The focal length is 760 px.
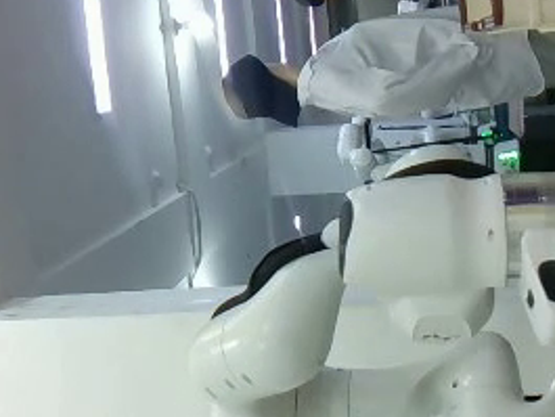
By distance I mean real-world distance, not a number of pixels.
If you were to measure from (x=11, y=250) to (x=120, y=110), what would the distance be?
4.217 ft

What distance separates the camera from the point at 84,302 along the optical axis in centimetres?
233.6

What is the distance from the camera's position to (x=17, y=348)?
2.199 metres

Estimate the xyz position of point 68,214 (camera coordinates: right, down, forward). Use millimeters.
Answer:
(-854, 13, 3001)

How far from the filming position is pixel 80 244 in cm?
310.1

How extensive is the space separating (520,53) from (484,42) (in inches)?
4.23

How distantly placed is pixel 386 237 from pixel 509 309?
145.0 centimetres

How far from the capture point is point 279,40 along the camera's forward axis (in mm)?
5349

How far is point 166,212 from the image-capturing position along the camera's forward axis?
4.037 m

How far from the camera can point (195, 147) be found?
459.8 centimetres

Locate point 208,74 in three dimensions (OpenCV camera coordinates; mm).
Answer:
(-445, -877, 4839)

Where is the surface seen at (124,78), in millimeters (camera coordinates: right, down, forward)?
(-767, -669, 3735)

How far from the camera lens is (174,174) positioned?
4.330m

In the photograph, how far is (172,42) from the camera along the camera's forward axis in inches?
171.84

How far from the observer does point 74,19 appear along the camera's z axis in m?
3.193
